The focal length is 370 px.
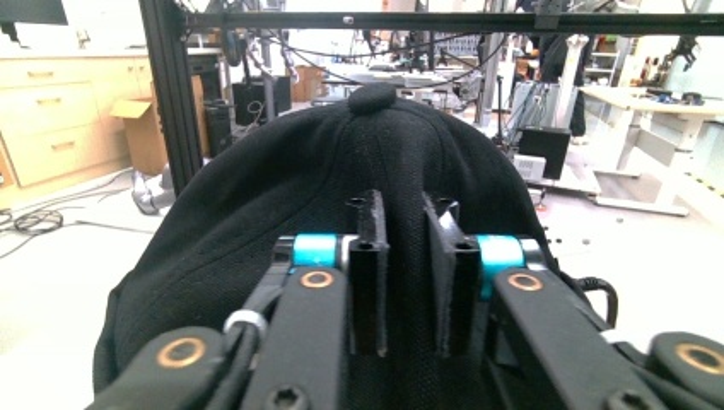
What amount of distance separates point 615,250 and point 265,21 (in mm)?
2151

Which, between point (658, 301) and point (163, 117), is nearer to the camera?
point (163, 117)

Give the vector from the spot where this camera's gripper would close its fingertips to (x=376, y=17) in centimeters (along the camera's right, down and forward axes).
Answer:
(2.6, -48.4, 82.8)

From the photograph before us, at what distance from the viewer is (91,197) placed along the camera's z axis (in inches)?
95.57

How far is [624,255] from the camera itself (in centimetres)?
203.7

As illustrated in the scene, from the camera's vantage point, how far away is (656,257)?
202.9 cm

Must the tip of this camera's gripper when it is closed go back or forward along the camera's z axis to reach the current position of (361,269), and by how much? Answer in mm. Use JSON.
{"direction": "back", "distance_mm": 29}

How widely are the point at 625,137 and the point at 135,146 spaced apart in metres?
3.946

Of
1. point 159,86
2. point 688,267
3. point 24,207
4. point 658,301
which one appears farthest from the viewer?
point 24,207

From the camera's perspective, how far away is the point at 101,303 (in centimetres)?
148.0

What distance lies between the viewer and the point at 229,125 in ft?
10.736

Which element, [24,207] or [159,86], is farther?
[24,207]

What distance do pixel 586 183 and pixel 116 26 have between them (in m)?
4.009

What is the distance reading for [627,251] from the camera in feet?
6.811

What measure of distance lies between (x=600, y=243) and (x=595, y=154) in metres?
1.854

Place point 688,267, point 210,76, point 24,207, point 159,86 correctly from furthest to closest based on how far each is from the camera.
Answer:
point 210,76, point 24,207, point 688,267, point 159,86

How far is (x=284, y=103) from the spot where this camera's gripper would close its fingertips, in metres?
4.050

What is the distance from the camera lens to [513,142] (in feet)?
10.060

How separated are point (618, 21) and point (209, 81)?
11.169 feet

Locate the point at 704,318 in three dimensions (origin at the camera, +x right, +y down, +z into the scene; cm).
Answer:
(146.3, 48.6, 157.7)

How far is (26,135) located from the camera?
2.270m

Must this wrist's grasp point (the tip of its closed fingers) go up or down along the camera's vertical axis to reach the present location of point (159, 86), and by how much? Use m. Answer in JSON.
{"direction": "up", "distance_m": 0.375}

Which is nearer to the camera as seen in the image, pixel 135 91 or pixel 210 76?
pixel 135 91

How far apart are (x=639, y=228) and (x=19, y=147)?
3.906 meters

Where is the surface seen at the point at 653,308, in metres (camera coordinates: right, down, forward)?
(1.288, 0.458, 1.628)

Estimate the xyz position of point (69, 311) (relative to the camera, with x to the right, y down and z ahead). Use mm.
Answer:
(-1144, 416, 1433)

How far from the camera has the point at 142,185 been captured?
7.488ft
